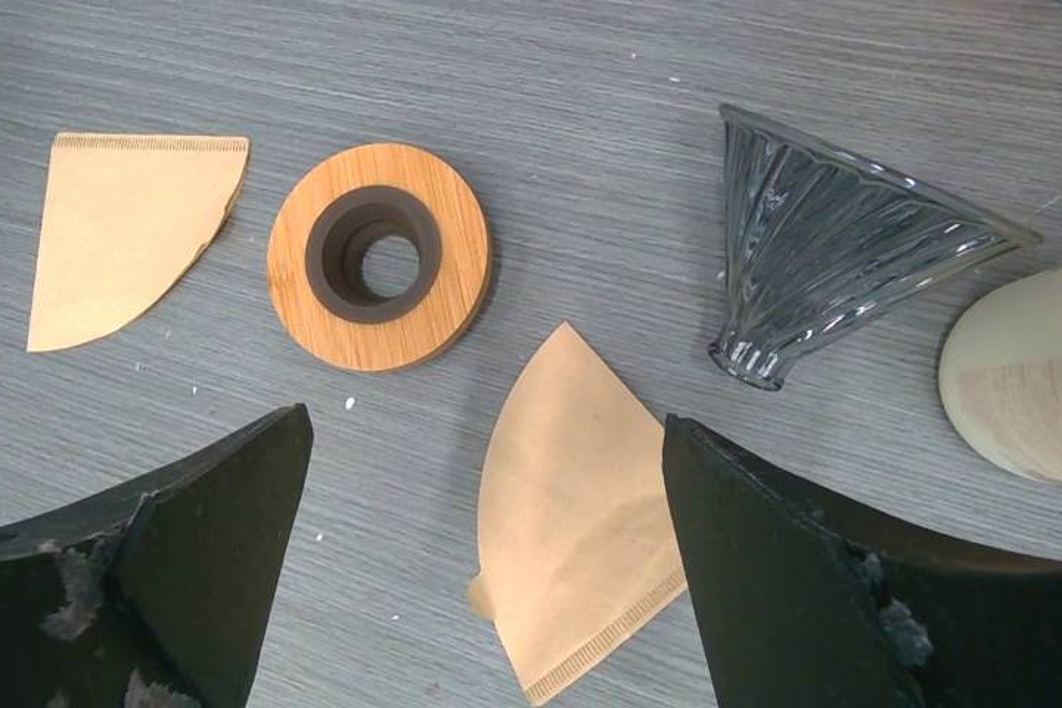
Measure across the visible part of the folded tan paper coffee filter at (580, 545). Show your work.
Physical size ≈ 9.7 cm
Opposite edges: (491, 438), (645, 623)
Apparent size = √((645 - 491)² + (623 - 438)²) = 241 px
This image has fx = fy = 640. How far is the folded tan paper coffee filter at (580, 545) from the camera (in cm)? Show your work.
Distance from the camera = focal length × physical size / apparent size = 640 × 9.7 / 241 = 25.8 cm
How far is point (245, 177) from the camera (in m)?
0.316
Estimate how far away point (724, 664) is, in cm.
11.0
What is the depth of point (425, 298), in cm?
26.7
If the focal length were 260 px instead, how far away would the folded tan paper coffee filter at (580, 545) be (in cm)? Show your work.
Distance from the camera = focal length × physical size / apparent size = 260 × 9.7 / 241 = 10.5 cm
